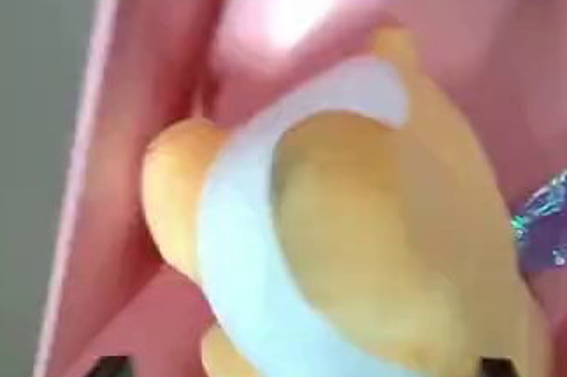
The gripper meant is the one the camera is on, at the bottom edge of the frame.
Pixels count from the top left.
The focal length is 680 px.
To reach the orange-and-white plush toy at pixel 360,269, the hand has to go right.
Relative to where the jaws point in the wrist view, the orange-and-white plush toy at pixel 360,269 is 2 cm up.
